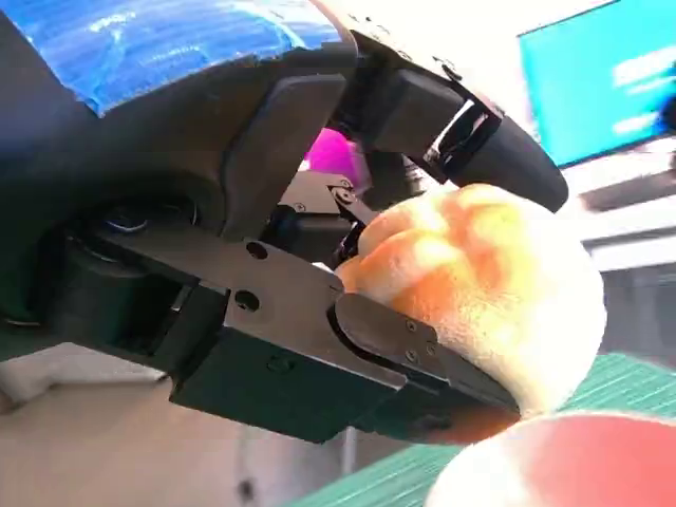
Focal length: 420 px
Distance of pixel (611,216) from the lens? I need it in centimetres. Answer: approx. 95.7 cm
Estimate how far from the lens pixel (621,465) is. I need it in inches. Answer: approx. 11.2 in
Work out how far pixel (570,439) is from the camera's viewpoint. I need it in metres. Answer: approx. 0.303 m
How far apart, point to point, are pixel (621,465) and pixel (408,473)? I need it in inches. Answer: approx. 8.1 in
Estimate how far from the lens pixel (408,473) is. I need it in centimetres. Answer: approx. 42.8 cm
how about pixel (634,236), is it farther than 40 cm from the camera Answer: yes
